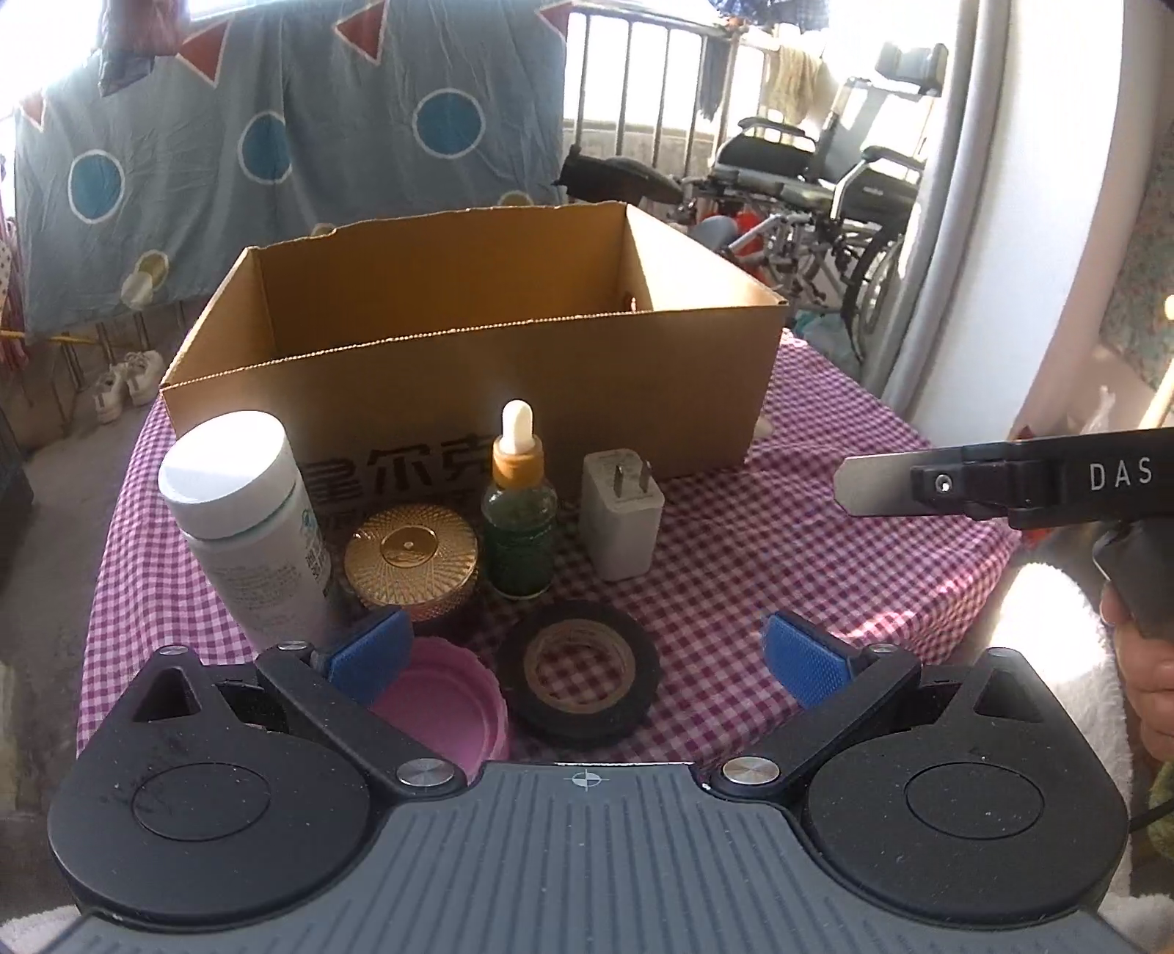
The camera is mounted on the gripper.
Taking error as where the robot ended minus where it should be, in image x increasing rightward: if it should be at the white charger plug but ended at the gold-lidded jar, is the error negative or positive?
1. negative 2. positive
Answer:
1
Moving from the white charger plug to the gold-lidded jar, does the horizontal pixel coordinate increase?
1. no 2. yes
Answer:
1
